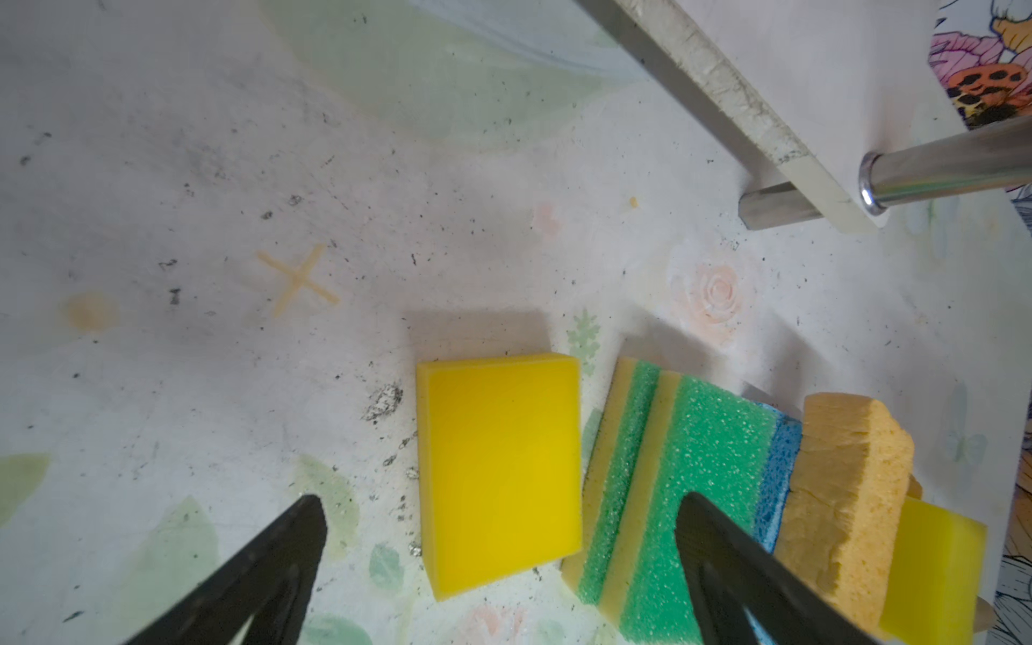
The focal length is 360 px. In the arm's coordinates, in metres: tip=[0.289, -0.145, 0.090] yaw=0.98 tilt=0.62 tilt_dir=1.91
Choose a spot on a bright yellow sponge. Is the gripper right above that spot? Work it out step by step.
Bright yellow sponge: pixel (496, 408)
Where the gripper would land: (445, 451)
Gap right in the picture ≈ 0.022 m
Gap up in the picture ≈ 0.014 m
Picture right, in the arm's axes = (cos(yaw), sin(yaw)) = (cos(0.98), sin(0.98)) = (0.557, 0.830)
Picture up, in the arm's axes = (-sin(yaw), cos(yaw)) = (-0.830, 0.557)
Move = gap right × picture right + gap up × picture up = 0.022 × (0.557, 0.830) + 0.014 × (-0.830, 0.557) = (0.001, 0.026) m
New position = tip + move = (0.289, -0.145) + (0.001, 0.026) = (0.290, -0.119) m
Length of the move = √(0.001² + 0.026²) = 0.026 m
Lined up (within 0.02 m)? 0.026 ≥ 0.02, so no
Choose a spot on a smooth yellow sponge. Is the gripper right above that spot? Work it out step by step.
Smooth yellow sponge: pixel (933, 610)
Where the gripper would land: (445, 451)
Gap right in the picture ≈ 0.302 m
Gap up in the picture ≈ -0.124 m
Picture right, in the arm's axes = (cos(yaw), sin(yaw)) = (cos(0.98), sin(0.98)) = (0.557, 0.830)
Picture up, in the arm's axes = (-sin(yaw), cos(yaw)) = (-0.830, 0.557)
Move = gap right × picture right + gap up × picture up = 0.302 × (0.557, 0.830) + (-0.124) × (-0.830, 0.557) = (0.271, 0.182) m
New position = tip + move = (0.289, -0.145) + (0.271, 0.182) = (0.560, 0.037) m
Length of the move = √(0.271² + 0.182²) = 0.326 m
Lined up (within 0.02 m)? 0.326 ≥ 0.02, so no
